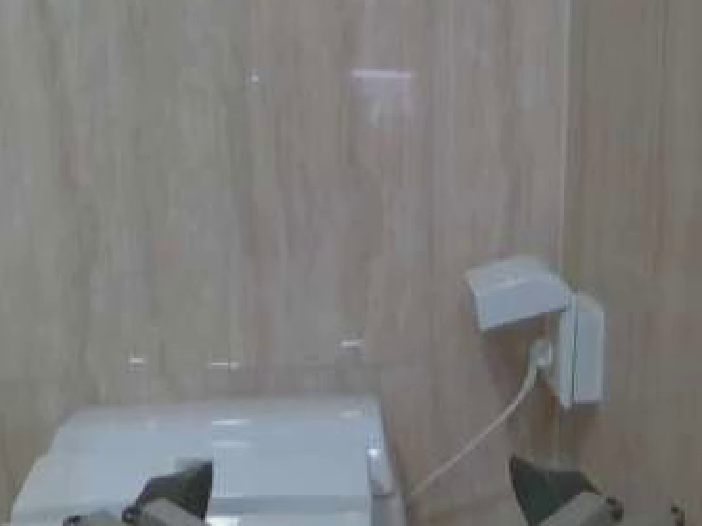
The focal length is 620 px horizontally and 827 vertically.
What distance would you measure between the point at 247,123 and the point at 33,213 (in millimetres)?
323

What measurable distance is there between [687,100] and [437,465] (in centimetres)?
51.6

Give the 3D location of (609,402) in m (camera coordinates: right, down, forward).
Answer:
(0.311, 0.127, 0.746)

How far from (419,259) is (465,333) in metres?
0.109

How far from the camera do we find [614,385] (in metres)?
0.729

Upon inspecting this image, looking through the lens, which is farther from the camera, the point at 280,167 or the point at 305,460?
the point at 280,167

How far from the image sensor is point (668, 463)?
2.024 feet

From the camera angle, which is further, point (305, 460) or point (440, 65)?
point (440, 65)

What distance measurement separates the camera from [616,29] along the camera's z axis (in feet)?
2.373

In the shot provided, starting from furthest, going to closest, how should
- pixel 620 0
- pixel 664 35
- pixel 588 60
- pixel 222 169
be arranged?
1. pixel 222 169
2. pixel 588 60
3. pixel 620 0
4. pixel 664 35

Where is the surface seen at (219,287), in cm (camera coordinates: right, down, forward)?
(-19.2, 2.7, 89.2)

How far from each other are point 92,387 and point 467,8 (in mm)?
675

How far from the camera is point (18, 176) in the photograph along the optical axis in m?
0.865

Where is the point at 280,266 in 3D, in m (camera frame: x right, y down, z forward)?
(-0.103, 0.004, 0.890)

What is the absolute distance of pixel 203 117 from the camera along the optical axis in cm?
86.0

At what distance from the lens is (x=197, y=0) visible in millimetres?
841

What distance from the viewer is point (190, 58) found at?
2.788 feet

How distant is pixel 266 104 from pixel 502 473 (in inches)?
20.87

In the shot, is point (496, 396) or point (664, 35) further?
point (496, 396)

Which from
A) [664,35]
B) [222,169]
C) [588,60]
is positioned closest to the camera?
[664,35]

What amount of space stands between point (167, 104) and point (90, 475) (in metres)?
0.392

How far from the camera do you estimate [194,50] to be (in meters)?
0.849

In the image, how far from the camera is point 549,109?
87.0 cm
